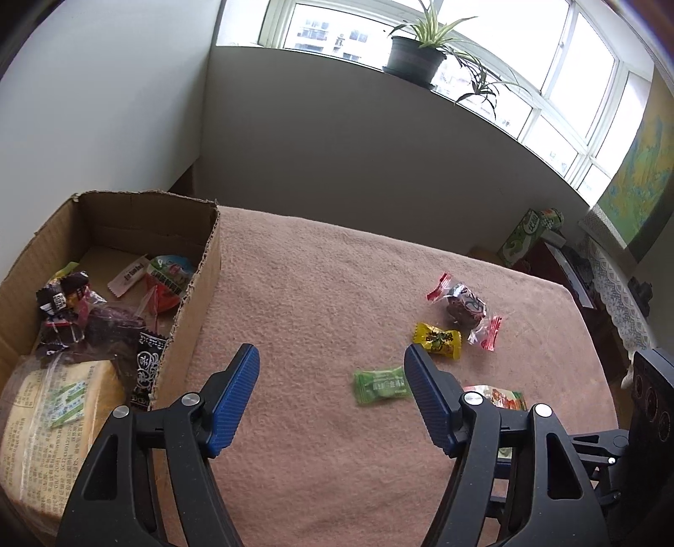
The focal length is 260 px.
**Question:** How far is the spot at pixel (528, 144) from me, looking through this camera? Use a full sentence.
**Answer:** The camera depth at the spot at pixel (528, 144) is 120.2 centimeters.

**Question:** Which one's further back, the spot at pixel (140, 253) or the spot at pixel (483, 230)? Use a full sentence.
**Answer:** Of the pair the spot at pixel (140, 253) and the spot at pixel (483, 230), the one farther out is the spot at pixel (483, 230).

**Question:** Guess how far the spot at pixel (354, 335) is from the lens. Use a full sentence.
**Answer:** The image puts the spot at pixel (354, 335) at a depth of 20.2 centimeters.

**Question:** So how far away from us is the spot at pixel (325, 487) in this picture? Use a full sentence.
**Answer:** The z-distance from the camera to the spot at pixel (325, 487) is 11.9 centimeters.

